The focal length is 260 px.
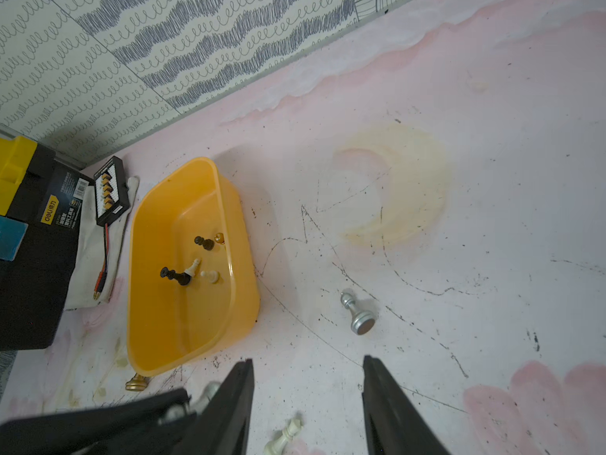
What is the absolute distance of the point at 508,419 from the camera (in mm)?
199

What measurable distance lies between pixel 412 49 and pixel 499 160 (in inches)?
7.53

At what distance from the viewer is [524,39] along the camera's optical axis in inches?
11.29

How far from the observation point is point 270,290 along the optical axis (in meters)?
0.33

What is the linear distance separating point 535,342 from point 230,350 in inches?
11.82

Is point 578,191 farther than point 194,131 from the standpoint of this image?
No

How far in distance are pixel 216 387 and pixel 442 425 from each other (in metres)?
0.18

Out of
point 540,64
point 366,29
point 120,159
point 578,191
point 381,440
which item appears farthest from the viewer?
point 120,159

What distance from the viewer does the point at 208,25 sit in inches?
17.09

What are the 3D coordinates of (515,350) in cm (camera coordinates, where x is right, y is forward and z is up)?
(16.9, 21.0, -9.2)

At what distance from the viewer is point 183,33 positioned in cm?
44.4

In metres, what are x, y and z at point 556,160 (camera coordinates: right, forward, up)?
(0.232, 0.238, 0.057)

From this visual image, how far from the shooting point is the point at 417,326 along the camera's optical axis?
245 millimetres

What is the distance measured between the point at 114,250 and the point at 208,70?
1.195ft

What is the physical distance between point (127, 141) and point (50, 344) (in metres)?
0.44

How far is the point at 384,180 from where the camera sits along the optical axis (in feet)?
1.01

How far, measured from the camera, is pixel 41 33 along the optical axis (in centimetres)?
43.4

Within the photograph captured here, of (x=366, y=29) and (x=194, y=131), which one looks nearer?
(x=366, y=29)

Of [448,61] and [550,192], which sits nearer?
[550,192]

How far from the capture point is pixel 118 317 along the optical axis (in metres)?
0.44

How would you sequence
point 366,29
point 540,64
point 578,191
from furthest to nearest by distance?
point 366,29 > point 540,64 > point 578,191

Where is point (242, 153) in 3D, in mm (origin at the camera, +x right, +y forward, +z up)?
(-100, 432, 114)

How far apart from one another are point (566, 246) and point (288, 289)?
0.855 feet
